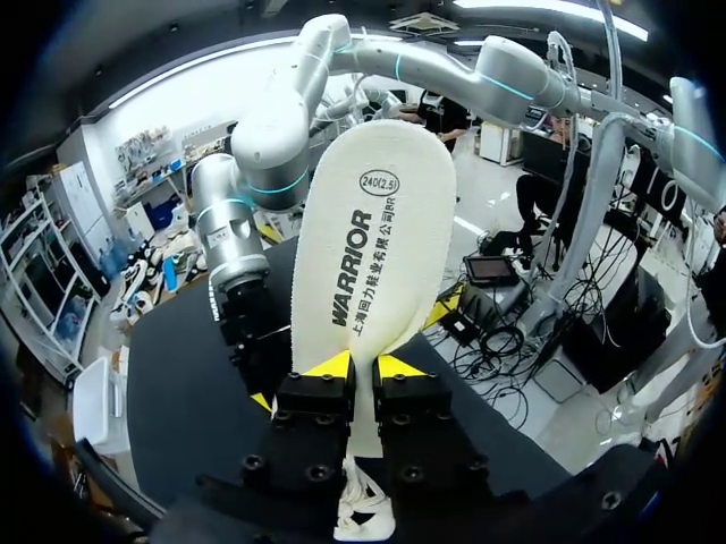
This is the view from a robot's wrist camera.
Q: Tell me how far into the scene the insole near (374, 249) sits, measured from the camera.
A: Its depth is about 9.7 centimetres.
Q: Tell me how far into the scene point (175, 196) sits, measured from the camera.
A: Its depth is about 298.4 centimetres.
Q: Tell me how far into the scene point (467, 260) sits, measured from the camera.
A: Its depth is about 111.5 centimetres.
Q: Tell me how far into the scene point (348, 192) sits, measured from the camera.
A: Its depth is about 9.4 centimetres.
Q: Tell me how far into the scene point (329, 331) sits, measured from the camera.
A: Its depth is about 11.0 centimetres.
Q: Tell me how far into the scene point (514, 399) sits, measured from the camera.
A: Its depth is about 79.4 centimetres.
